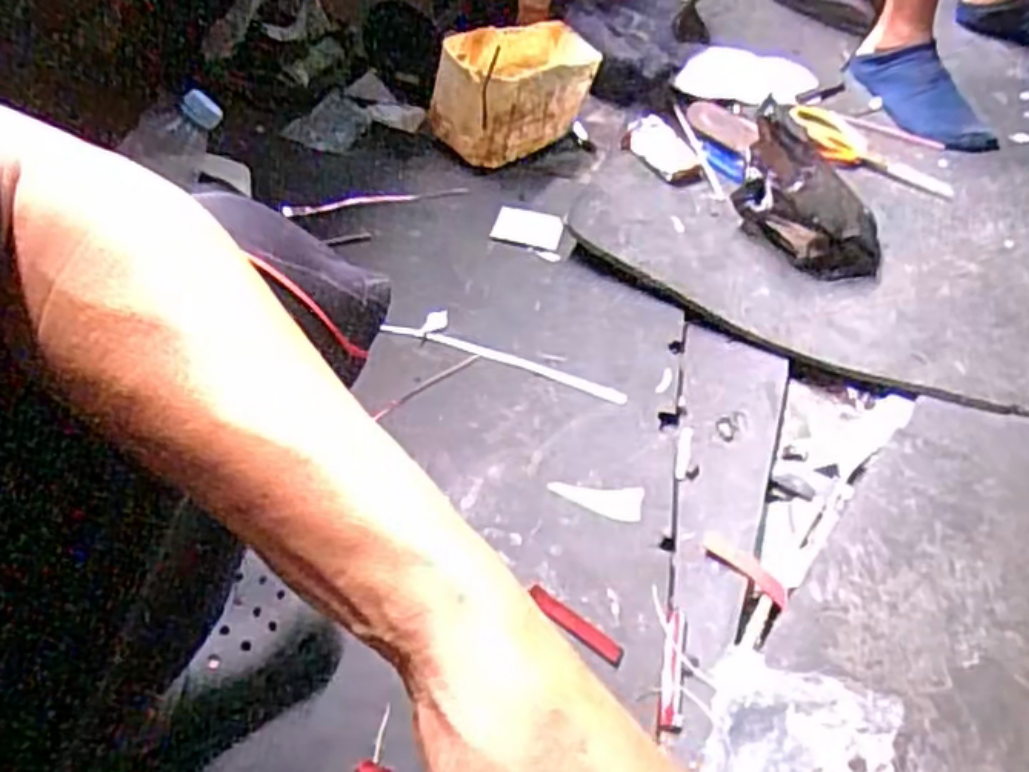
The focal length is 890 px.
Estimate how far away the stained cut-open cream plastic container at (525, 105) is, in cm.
103.4
